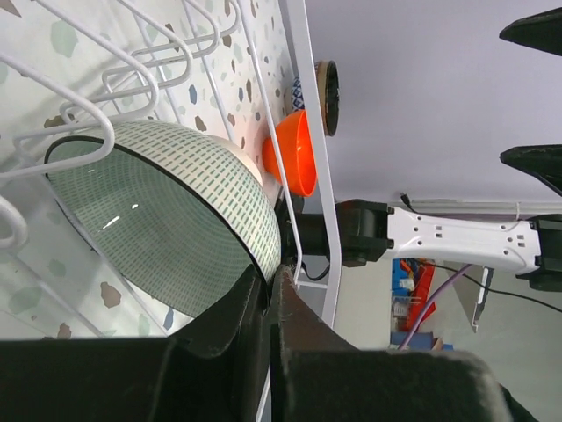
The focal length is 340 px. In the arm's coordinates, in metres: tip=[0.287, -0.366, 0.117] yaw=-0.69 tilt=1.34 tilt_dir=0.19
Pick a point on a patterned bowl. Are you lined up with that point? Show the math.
Patterned bowl: at (170, 206)
Spot straight below the gripper: (108, 260)
Offset right in the picture ~ 0.011 m
Offset up in the picture ~ 0.028 m
Picture right, in the arm's axes = (cos(yaw), sin(yaw)) = (cos(-0.69), sin(-0.69)) = (0.771, -0.637)
Picture up, in the arm's axes = (-sin(yaw), cos(yaw)) = (0.637, 0.771)
Move = offset right * picture right + offset up * picture up = 0.011 * (0.771, -0.637) + 0.028 * (0.637, 0.771) = (0.026, 0.015) m
Target = tip + move = (0.287, -0.366) + (0.026, 0.015) = (0.313, -0.351) m
Distance to move = sqrt(0.026**2 + 0.015**2) = 0.030 m
Lined up (within 0.02 m)? 0.030 >= 0.02, so no
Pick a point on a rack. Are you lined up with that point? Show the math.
Rack: at (129, 78)
Spot straight below the gripper: (108, 260)
Offset right in the picture ~ 0.037 m
Offset up in the picture ~ 0.112 m
Picture right, in the arm's axes = (cos(yaw), sin(yaw)) = (cos(-0.69), sin(-0.69)) = (0.771, -0.637)
Picture up, in the arm's axes = (-sin(yaw), cos(yaw)) = (0.637, 0.771)
Move = offset right * picture right + offset up * picture up = 0.037 * (0.771, -0.637) + 0.112 * (0.637, 0.771) = (0.100, 0.063) m
Target = tip + move = (0.287, -0.366) + (0.100, 0.063) = (0.387, -0.303) m
Distance to move = sqrt(0.100**2 + 0.063**2) = 0.118 m
Lined up (within 0.02 m)? 0.118 >= 0.02, so no
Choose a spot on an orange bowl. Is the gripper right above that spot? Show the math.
Orange bowl: at (293, 136)
Spot straight below the gripper: (108, 260)
Offset right in the picture ~ 0.246 m
Offset up in the picture ~ 0.117 m
Picture right, in the arm's axes = (cos(yaw), sin(yaw)) = (cos(-0.69), sin(-0.69)) = (0.771, -0.637)
Picture up, in the arm's axes = (-sin(yaw), cos(yaw)) = (0.637, 0.771)
Move = offset right * picture right + offset up * picture up = 0.246 * (0.771, -0.637) + 0.117 * (0.637, 0.771) = (0.264, -0.066) m
Target = tip + move = (0.287, -0.366) + (0.264, -0.066) = (0.551, -0.432) m
Distance to move = sqrt(0.264**2 + (-0.066)**2) = 0.272 m
Lined up (within 0.02 m)? 0.272 >= 0.02, so no
